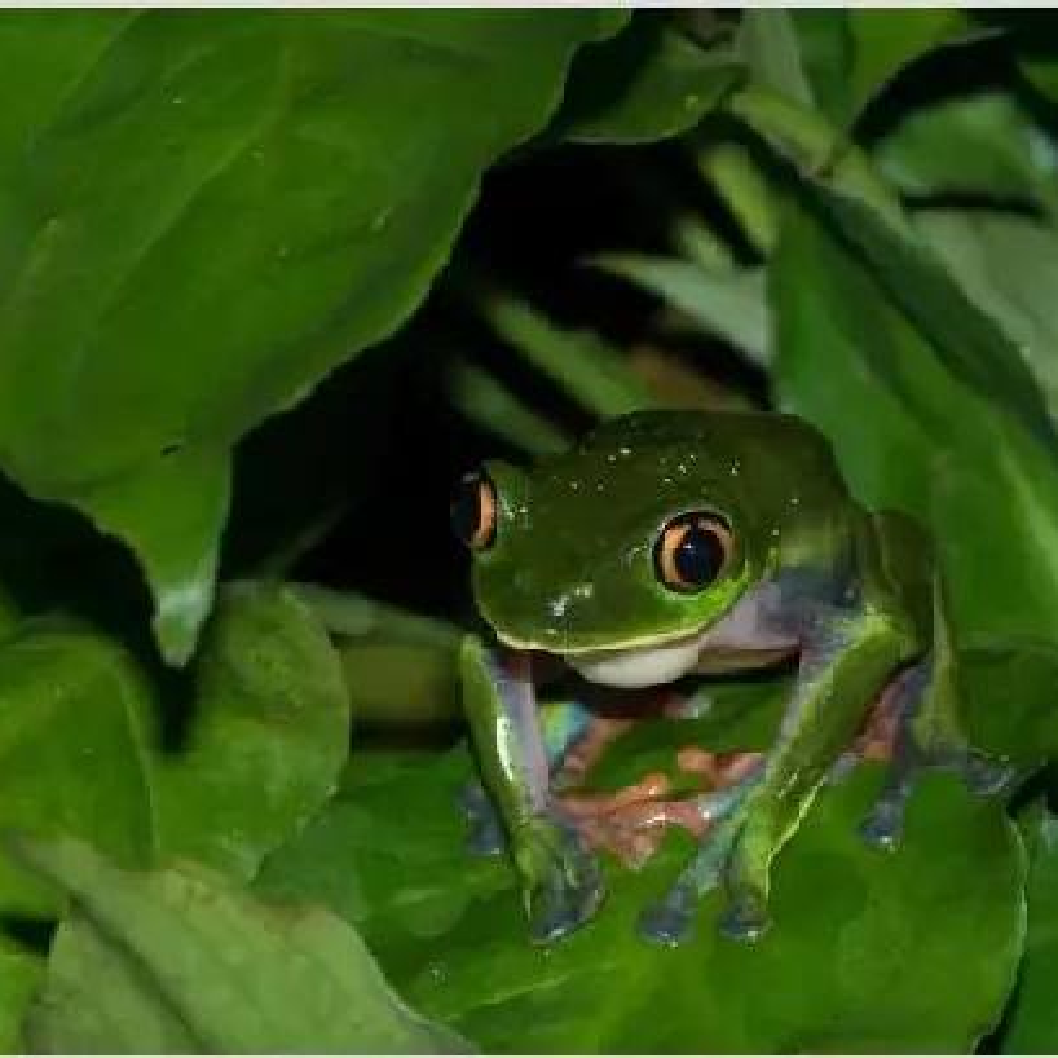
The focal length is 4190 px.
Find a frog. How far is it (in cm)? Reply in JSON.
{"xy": [699, 611], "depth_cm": 35.6}
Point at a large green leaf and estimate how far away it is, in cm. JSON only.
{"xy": [655, 997], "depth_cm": 34.3}
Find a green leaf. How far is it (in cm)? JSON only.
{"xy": [968, 453], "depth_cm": 38.5}
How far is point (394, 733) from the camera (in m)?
0.41
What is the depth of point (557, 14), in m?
0.34
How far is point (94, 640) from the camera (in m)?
0.38
